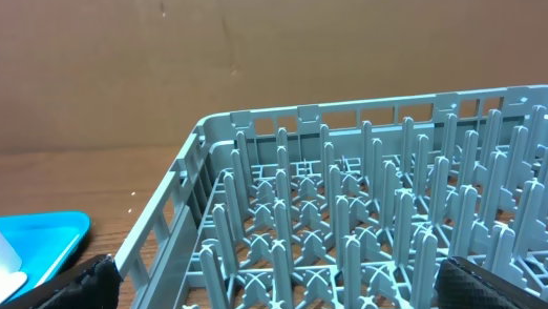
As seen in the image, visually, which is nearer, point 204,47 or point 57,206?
point 57,206

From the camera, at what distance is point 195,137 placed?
35.3cm

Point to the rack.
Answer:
[364, 224]

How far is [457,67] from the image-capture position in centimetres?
55.1

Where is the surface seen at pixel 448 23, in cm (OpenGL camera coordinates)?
(27.4, 20.5, -52.4)

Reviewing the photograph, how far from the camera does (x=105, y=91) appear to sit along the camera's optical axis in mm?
631

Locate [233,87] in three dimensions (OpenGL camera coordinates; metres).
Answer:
(-0.072, 0.118, -0.603)

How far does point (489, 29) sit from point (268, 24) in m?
0.349

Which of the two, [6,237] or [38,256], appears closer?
[38,256]

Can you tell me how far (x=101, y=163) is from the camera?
2.059 feet

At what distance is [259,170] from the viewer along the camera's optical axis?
0.468 metres

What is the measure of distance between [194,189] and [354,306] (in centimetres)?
18.3

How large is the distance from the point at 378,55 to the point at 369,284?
0.386 m

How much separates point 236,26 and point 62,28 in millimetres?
307

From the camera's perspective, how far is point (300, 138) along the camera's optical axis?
18.71 inches

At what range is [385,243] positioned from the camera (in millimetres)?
359

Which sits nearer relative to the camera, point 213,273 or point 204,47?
point 213,273

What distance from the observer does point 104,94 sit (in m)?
0.633
